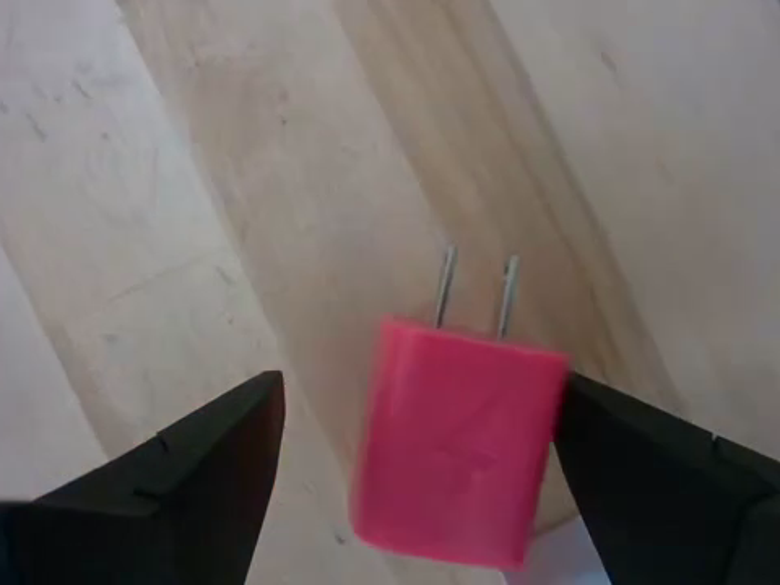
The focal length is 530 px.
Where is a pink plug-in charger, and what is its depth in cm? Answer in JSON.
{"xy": [467, 397], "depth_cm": 8.6}
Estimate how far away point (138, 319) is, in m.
0.115
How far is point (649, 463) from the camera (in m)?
0.073
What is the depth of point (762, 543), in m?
0.055
